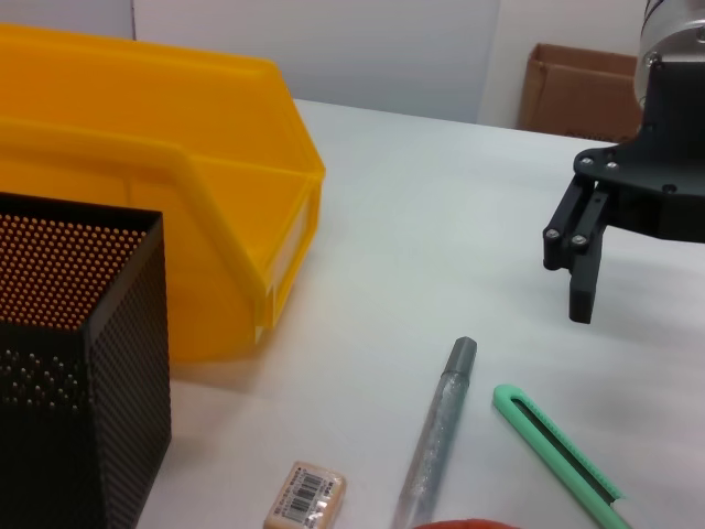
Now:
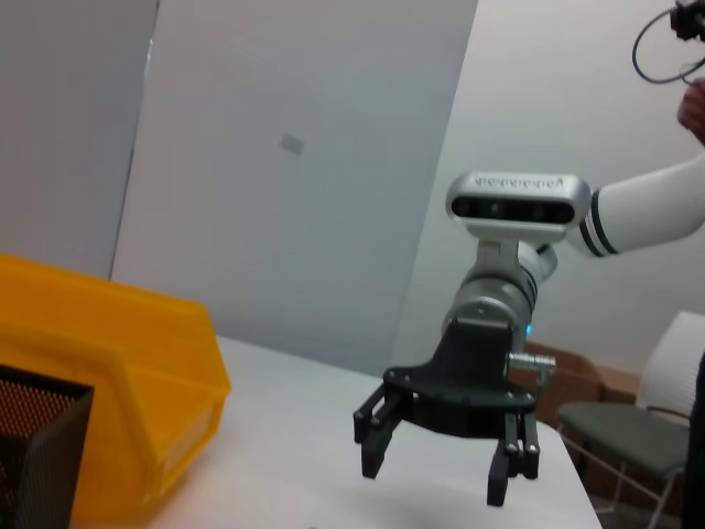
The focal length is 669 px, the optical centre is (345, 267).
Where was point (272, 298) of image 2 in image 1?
[333, 38]
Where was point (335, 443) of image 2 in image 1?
[452, 215]
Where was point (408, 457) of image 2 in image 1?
[542, 221]
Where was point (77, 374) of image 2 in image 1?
[131, 188]
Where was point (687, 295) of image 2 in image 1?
out of view
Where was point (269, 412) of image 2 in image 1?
[364, 186]
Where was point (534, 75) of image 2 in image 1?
out of view
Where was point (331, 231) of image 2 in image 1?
out of view
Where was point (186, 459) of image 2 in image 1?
[292, 269]
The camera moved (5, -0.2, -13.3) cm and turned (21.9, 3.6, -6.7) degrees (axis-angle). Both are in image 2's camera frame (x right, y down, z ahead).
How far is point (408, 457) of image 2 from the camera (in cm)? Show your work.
Match in image 1: (542, 221)
Lens distortion: small
Without the rotation = (542, 221) rotated by (-21.9, -3.6, 6.7) degrees = (495, 504)
Disparity in x = 495 - 408 = 87 px
Pixels from centre = 495 - 345 = 150 px
Depth = (focal length * move right - pixels from centre * move ahead) / disparity = (669 * 5 - 150 * (-13.3)) / 87 = (3345 - (-1995)) / 87 = 5340 / 87 = 61.4 cm
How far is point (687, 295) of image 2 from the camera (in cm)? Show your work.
Match in image 1: out of view, so can't triangulate
Estimated depth ≈ 275.5 cm
